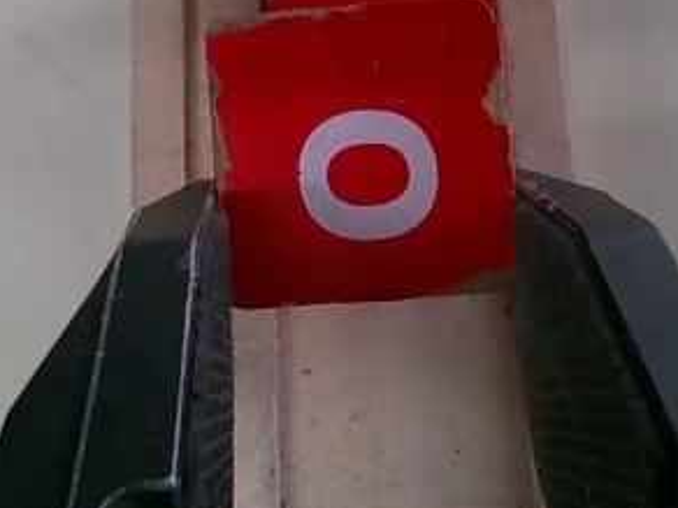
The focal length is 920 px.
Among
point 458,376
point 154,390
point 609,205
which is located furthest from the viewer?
point 458,376

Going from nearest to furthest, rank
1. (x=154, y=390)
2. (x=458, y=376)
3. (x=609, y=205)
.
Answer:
(x=154, y=390)
(x=609, y=205)
(x=458, y=376)

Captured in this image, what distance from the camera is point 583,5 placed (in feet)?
0.445

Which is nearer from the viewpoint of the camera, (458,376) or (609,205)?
(609,205)

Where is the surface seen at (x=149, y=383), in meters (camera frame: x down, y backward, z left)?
(0.009, -0.066, 0.014)

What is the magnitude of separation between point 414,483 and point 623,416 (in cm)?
6.0

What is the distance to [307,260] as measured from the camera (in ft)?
0.308

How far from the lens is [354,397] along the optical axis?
0.413 feet

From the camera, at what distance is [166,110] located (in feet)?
0.428

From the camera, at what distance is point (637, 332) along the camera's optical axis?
0.070 meters

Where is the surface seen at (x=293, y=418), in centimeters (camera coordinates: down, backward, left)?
(2.2, -12.5, 0.6)

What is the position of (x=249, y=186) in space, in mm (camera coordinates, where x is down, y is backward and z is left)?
(-7, -94, 9)

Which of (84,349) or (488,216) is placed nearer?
(84,349)

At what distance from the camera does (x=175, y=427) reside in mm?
64

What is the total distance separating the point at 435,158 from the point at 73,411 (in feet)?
0.150

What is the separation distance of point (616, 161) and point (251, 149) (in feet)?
0.206

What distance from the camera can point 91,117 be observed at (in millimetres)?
132

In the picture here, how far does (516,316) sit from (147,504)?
0.163ft

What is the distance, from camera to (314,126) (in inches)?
3.71

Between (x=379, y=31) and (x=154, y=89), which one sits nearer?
(x=379, y=31)

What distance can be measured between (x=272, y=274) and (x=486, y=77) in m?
0.030

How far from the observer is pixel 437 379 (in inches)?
4.99
